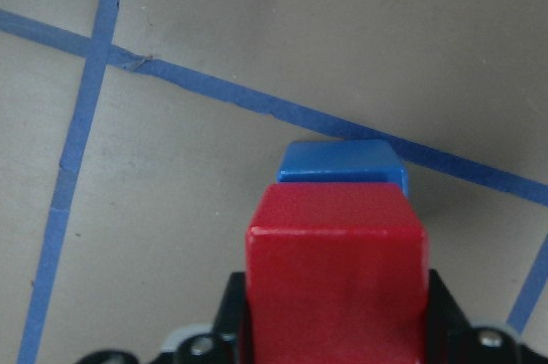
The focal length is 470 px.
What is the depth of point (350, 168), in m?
0.178
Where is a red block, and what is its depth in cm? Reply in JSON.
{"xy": [336, 250], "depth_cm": 13.0}
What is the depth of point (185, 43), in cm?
22.0
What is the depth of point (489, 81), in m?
0.216
